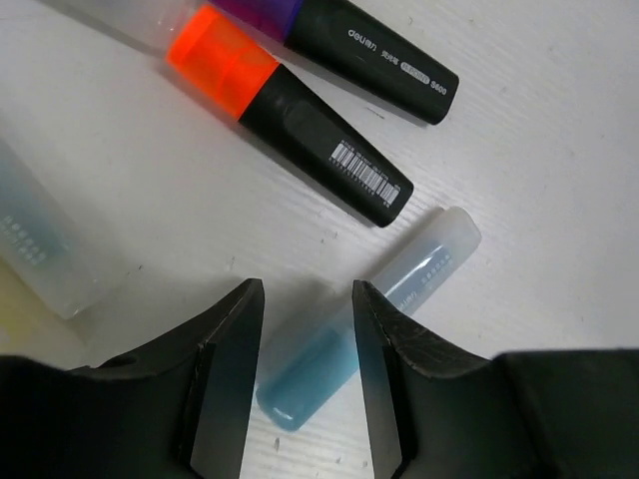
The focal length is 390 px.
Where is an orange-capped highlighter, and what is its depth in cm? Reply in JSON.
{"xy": [214, 54], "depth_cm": 13.3}
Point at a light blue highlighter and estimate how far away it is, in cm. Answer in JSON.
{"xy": [292, 394], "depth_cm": 15.0}
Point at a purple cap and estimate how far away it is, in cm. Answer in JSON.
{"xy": [272, 17], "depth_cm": 14.0}
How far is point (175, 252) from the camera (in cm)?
14.9
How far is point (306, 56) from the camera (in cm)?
15.1
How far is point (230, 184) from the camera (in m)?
0.153
